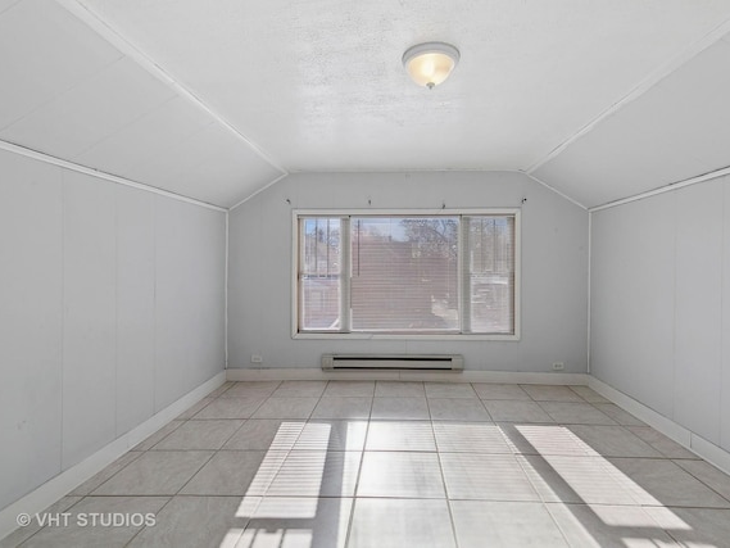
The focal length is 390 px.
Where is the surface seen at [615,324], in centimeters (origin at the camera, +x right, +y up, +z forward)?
(258, -52, 387)

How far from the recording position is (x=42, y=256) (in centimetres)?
233

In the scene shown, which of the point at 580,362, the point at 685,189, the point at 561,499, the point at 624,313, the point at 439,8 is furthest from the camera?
the point at 580,362

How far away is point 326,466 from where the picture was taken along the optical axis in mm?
2714

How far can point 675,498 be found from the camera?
2252mm

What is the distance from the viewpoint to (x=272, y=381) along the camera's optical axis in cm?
465

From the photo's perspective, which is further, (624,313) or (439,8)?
(624,313)

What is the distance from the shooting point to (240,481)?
256 cm

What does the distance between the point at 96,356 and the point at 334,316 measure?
8.12ft

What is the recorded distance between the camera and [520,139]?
3397 millimetres

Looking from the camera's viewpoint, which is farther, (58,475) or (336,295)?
(336,295)

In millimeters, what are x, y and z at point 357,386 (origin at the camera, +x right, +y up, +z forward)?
(-77, -1284, 4424)

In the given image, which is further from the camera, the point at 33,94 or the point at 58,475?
the point at 58,475

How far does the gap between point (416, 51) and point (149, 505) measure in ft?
9.68

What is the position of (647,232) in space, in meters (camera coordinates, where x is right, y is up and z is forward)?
(2.55, 0.37, 3.37)

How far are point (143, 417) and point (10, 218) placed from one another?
1.81m

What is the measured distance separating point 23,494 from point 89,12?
8.07 feet

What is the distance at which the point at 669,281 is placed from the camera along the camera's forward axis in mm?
3103

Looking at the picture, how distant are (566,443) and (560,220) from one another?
2526 mm

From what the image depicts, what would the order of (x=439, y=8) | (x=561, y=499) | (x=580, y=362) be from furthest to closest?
(x=580, y=362), (x=561, y=499), (x=439, y=8)

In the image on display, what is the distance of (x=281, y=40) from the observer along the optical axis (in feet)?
6.45

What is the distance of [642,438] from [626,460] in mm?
484

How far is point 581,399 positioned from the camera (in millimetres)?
3946
